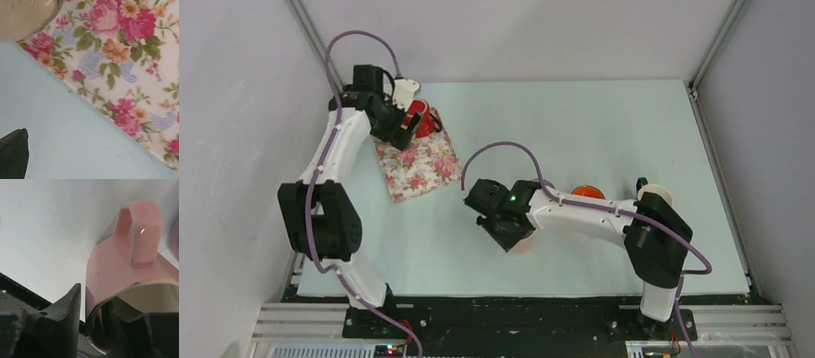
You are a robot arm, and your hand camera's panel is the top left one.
Find out if the spot at (x=116, y=173) is farther than 700mm from the camera
[A] Yes
[B] No
Answer:
[B] No
Find out if the spot at (x=123, y=9) is farther than 600mm from the camera
[A] No
[B] Yes
Answer:
[A] No
Find out if the spot at (x=23, y=149) is farther than 200mm from the camera
[A] No
[B] Yes
Answer:
[A] No
Find out if the spot at (x=86, y=15) is farther than 200mm from the camera
[A] No
[B] Yes
Answer:
[B] Yes
Find out if the spot at (x=93, y=93) is farther than 710mm from the camera
[A] Yes
[B] No
Answer:
[B] No
